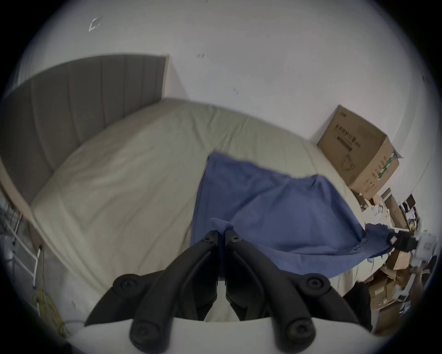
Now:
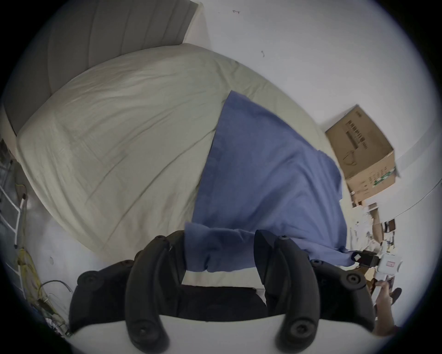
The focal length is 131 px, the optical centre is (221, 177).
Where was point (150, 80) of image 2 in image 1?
[133, 159]
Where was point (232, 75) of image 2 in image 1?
[208, 128]
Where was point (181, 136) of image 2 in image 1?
[162, 217]
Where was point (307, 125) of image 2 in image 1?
[294, 149]
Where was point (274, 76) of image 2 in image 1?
[252, 109]
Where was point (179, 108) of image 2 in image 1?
[158, 188]
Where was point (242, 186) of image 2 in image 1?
hidden
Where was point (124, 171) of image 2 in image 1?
[125, 251]
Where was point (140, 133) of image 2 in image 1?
[130, 219]
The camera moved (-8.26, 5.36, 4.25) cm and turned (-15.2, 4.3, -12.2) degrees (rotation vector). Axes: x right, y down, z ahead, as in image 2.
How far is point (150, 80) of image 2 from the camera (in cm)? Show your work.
Same point in image 1: (133, 159)
Lens distortion: too large to triangulate
Estimated depth ≈ 23.8 cm
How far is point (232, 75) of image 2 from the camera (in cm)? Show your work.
Same point in image 1: (208, 128)
Lens distortion: too large to triangulate
Estimated depth ≈ 45.0 cm
